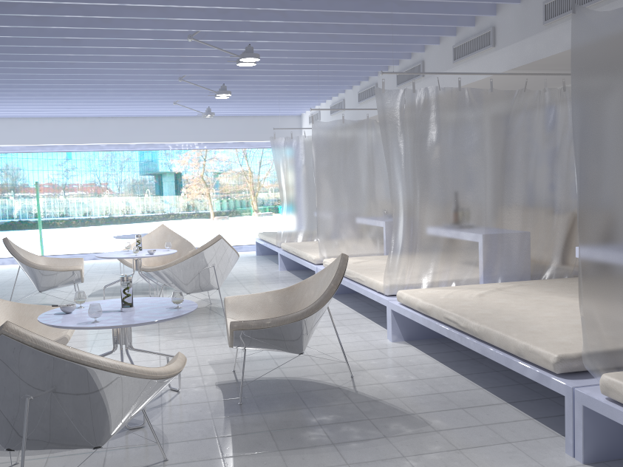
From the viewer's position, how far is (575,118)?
2.62 m

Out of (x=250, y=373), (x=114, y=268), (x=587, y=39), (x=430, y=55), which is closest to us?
(x=587, y=39)

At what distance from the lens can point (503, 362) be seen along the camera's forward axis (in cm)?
326

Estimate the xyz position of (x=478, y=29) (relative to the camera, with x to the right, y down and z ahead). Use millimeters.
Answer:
(1383, -1687, 5417)

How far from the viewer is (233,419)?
131 inches

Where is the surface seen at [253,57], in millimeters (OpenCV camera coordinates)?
(-477, -1457, 5404)

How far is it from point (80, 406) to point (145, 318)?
954 millimetres

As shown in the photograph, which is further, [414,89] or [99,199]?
[99,199]

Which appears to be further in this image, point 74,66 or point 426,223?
point 74,66

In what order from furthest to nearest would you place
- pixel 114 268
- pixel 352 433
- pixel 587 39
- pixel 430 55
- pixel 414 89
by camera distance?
pixel 114 268, pixel 430 55, pixel 414 89, pixel 352 433, pixel 587 39

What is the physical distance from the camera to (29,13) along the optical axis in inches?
184

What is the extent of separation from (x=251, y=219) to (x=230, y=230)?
50 centimetres

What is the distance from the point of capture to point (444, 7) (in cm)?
503

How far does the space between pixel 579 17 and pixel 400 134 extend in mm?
2205

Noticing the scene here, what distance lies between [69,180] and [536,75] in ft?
32.6

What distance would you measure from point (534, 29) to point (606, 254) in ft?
8.10

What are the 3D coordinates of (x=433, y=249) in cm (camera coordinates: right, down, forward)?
(91, 12, 491)

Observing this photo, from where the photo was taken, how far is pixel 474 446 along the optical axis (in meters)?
2.89

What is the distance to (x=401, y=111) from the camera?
4.77 m

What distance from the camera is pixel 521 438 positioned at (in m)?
2.97

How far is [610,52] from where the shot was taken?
8.68 ft

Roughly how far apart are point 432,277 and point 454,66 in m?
2.10

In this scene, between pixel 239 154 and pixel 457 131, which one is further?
pixel 239 154
